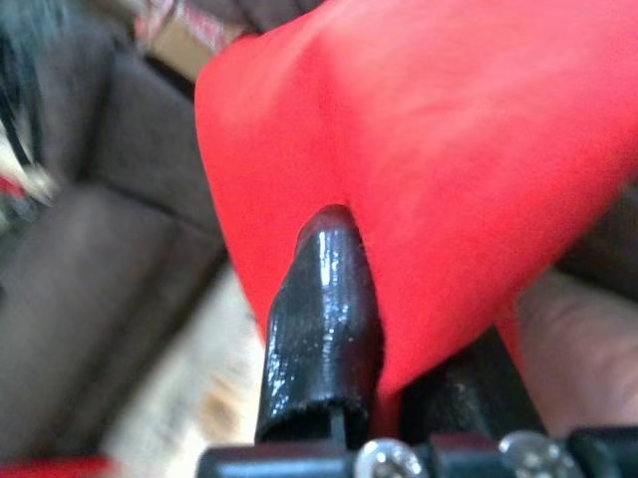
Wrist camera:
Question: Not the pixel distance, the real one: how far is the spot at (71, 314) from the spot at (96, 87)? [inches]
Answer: It comes to 19.1 in.

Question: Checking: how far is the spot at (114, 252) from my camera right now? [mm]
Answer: The camera is 863 mm from the spot at (114, 252).

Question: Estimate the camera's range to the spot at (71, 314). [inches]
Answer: 34.6 in or so.

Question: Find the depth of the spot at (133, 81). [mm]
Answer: About 812 mm.

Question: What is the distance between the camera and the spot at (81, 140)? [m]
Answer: The depth is 0.778 m.

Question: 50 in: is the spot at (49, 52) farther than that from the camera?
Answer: No.

